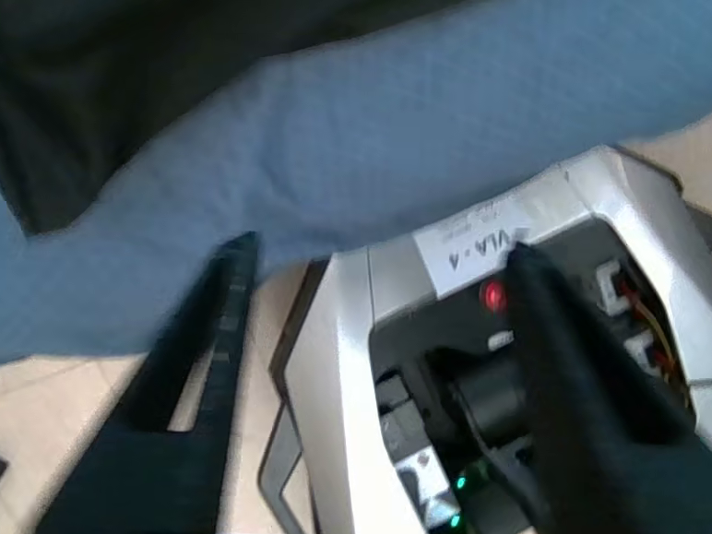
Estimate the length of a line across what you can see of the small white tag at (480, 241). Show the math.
True span ≈ 10.8 cm
Opposite edges: (425, 265), (530, 220)
Span in pixels = √((530 − 425)² + (265 − 220)²) = 114 px
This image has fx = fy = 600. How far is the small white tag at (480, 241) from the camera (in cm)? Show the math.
Depth = focal length × true span / span in pixels = 600 × 10.8 / 114 = 56.8 cm
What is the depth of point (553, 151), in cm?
24.9
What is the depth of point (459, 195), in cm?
26.3
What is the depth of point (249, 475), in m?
0.859
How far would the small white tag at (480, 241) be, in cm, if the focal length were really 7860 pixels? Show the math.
Depth = focal length × true span / span in pixels = 7860 × 10.8 / 114 = 744.6 cm
